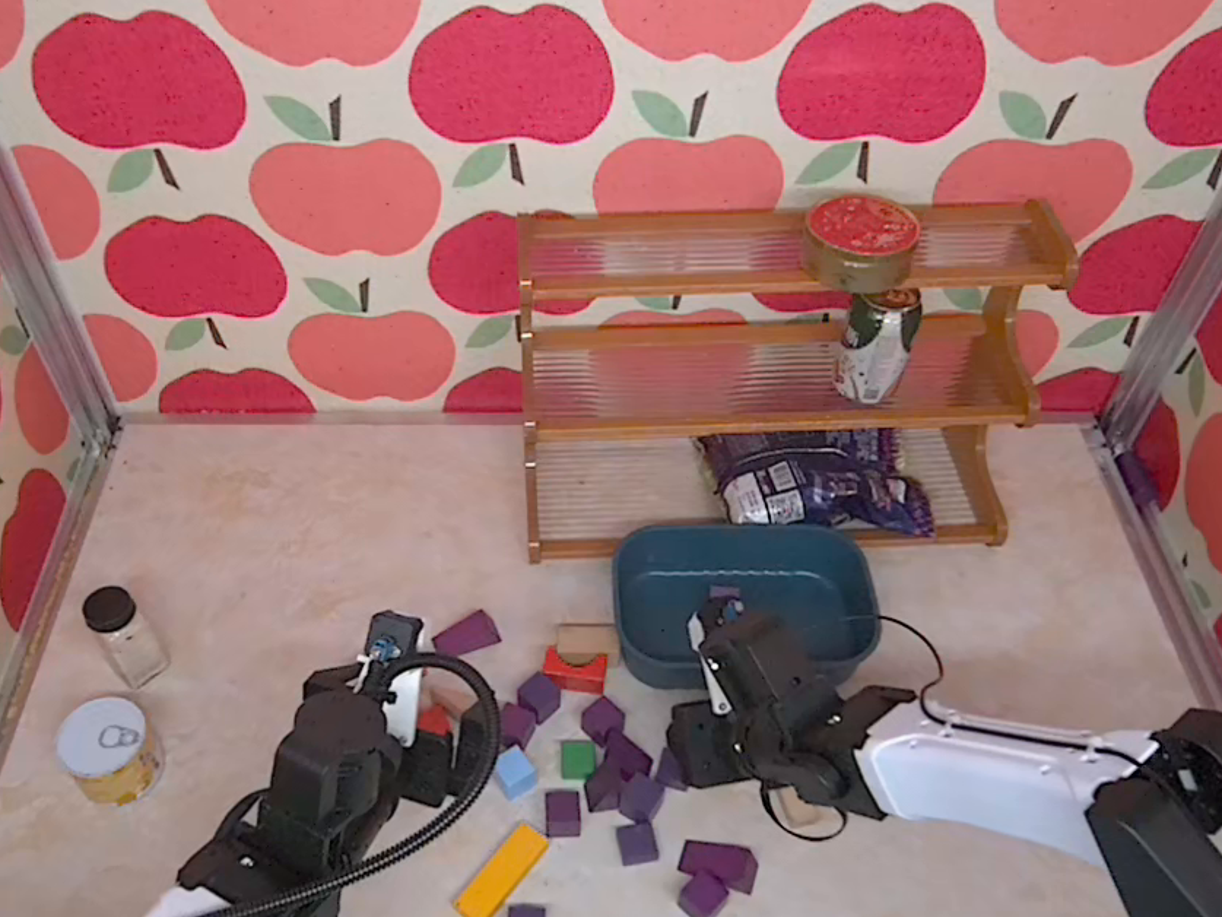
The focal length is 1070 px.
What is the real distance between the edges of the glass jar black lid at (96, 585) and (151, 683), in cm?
10.7
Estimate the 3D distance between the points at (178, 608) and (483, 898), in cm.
44.0
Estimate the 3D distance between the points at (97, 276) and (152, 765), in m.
0.52
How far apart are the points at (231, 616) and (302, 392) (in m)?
0.30
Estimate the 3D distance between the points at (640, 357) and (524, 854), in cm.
56.5
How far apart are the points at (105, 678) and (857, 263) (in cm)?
78.0
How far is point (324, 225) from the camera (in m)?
1.08
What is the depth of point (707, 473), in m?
1.17
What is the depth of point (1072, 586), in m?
1.09
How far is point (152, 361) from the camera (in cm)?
121.6
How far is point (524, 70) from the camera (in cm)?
96.5
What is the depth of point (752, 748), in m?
0.79
